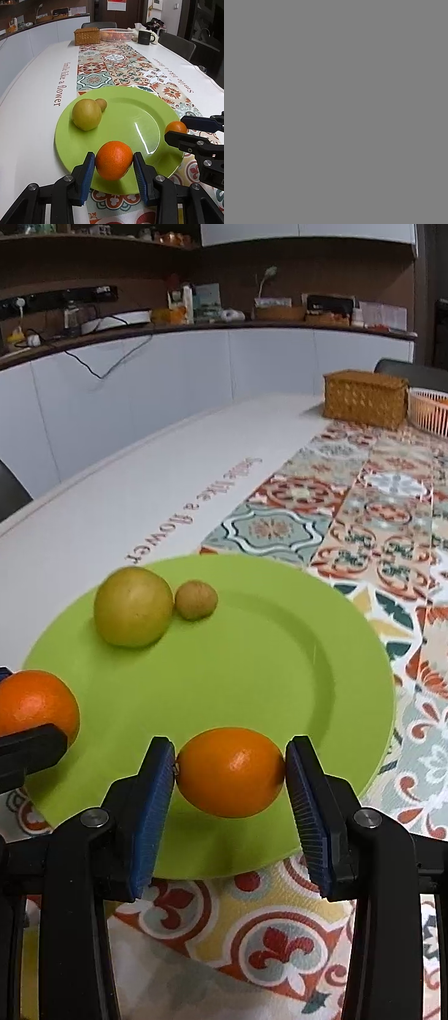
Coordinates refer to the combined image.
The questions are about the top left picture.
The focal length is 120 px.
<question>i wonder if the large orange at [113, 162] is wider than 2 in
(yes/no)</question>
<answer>no</answer>
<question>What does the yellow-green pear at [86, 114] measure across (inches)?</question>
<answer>1.9 in</answer>
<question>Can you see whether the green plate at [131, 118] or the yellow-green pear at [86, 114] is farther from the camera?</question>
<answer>the green plate</answer>
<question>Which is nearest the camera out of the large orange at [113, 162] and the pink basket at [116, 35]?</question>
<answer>the large orange</answer>
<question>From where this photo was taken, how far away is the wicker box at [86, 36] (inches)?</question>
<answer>23.1 in</answer>
